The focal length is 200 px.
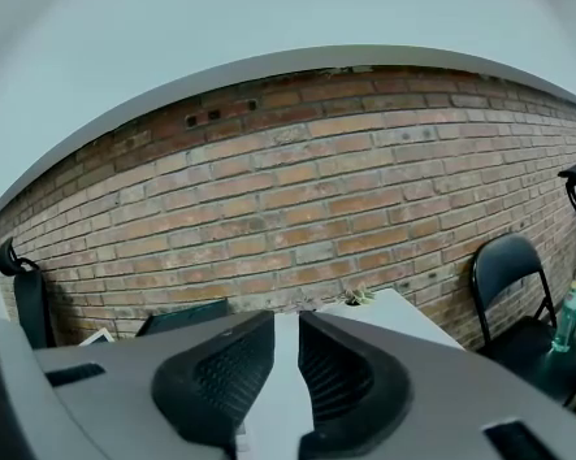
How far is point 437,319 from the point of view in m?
0.596

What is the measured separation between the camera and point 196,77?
0.394 meters

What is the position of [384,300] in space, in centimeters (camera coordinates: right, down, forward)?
(27.0, 20.3, 51.0)

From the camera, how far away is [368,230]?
559 mm

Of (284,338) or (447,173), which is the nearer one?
(284,338)

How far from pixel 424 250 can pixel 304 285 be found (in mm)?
404

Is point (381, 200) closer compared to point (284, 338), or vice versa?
point (284, 338)

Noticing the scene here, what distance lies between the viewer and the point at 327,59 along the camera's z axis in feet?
1.365

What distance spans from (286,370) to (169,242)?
49.7 centimetres

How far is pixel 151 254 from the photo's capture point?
58.2 centimetres

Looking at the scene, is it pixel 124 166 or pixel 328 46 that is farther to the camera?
pixel 124 166

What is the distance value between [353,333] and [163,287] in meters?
0.700

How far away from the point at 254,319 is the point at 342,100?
62.9 cm

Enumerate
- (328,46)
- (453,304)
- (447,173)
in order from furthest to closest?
(453,304) > (447,173) > (328,46)

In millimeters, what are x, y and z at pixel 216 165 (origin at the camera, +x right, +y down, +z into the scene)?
(-213, -189, 543)

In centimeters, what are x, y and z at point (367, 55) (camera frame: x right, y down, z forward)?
(22.1, -48.3, 40.3)

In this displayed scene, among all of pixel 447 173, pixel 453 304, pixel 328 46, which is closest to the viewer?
pixel 328 46

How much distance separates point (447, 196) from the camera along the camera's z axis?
0.540 metres

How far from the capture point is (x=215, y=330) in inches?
3.29

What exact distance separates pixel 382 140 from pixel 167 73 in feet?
2.107

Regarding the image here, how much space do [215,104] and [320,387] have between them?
0.681m

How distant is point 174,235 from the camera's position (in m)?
0.571

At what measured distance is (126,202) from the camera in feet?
1.844
